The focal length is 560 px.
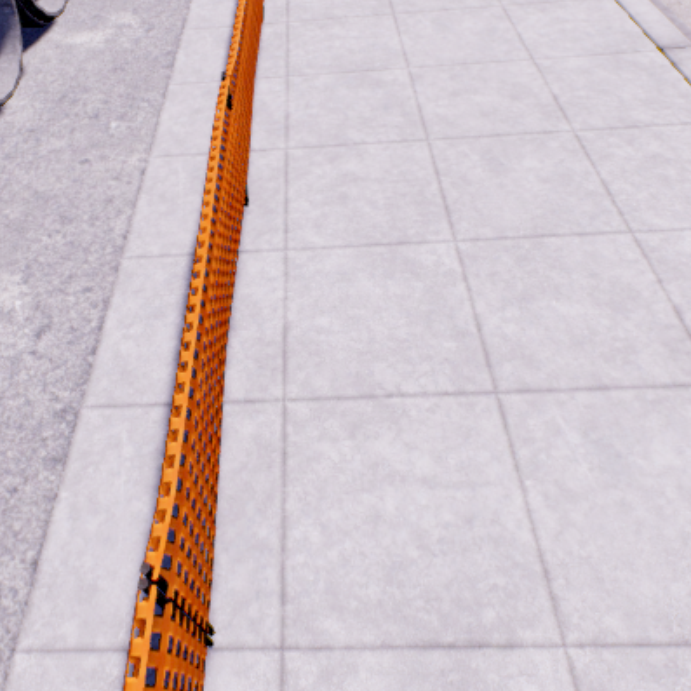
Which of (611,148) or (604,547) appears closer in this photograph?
(604,547)

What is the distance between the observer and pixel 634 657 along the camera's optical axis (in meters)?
2.75

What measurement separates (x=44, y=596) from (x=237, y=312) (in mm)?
1910

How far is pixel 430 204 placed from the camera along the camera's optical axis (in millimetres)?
4360

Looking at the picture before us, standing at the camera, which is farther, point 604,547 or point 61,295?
point 61,295

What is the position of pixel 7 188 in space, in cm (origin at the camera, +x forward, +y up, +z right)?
(471, 145, -313)

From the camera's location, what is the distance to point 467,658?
272 cm

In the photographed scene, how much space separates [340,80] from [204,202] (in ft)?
10.9

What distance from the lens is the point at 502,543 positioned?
2985 millimetres

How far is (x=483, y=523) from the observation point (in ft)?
9.97

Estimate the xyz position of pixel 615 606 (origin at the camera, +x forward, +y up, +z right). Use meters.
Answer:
(2.85, -1.16, 1.20)

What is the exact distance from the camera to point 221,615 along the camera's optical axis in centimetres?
277

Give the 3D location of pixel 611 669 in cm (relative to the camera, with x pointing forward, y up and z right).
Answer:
(272, -136, 112)

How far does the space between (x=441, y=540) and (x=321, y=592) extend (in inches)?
25.4

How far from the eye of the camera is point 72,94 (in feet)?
18.4

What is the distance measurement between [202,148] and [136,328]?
2011 mm

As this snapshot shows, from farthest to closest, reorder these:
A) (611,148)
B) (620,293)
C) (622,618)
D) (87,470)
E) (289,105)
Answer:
(289,105) > (611,148) > (620,293) > (87,470) > (622,618)

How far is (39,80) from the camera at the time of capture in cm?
577

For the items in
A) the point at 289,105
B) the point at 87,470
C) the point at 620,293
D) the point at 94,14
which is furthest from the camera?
the point at 94,14

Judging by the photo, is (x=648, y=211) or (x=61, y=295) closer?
(x=61, y=295)

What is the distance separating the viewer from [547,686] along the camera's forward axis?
2674mm

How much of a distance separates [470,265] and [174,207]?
2366mm

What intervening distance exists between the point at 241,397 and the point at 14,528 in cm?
144
